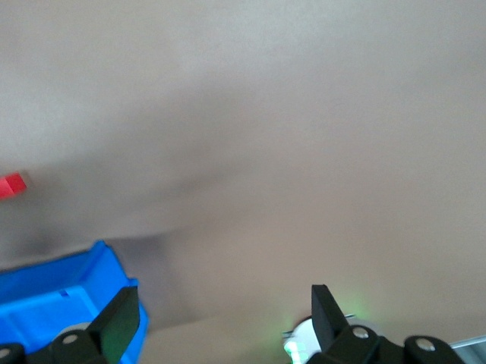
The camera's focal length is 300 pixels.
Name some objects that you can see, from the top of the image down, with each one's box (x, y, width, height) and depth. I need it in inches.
red block: [0, 172, 27, 27], 21.5 in
blue plastic bin: [0, 241, 149, 123], 19.5 in

